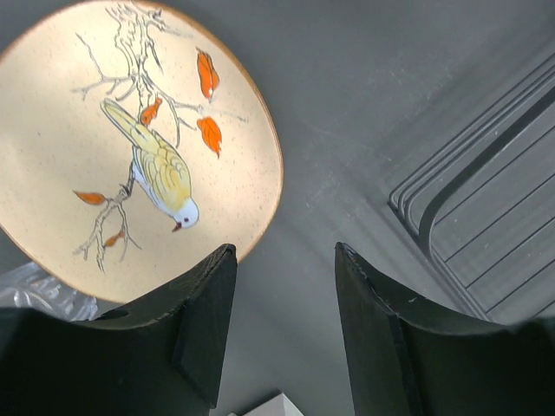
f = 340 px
As far as I can tell, the spot at (402, 22) is 236 mm from the camera.
The z-distance from the camera to the round cream-yellow plate located at (129, 139) is 239 mm.
The image puts the spot at (338, 76) at a depth of 243 mm.
Depth comparison of the spot at (335, 296) and the spot at (170, 369): the farther is the spot at (335, 296).
The spot at (269, 295) has a depth from the camera of 283 mm.
From where the picture was taken, the spot at (355, 141) is about 255 mm away.
